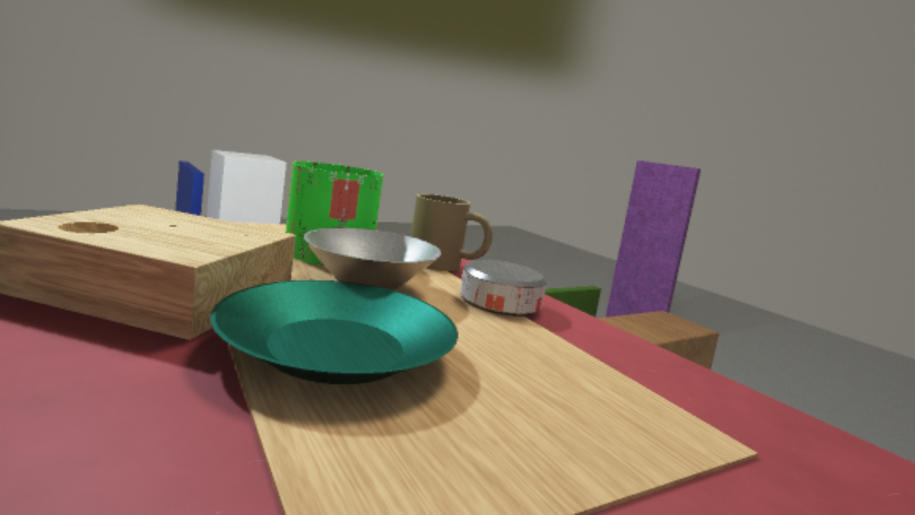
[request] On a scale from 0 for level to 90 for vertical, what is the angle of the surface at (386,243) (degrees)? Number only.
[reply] 49
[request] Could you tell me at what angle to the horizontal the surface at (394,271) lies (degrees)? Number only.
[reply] 48
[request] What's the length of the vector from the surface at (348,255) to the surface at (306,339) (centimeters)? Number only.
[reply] 9.7
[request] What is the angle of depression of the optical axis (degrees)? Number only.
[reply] 13
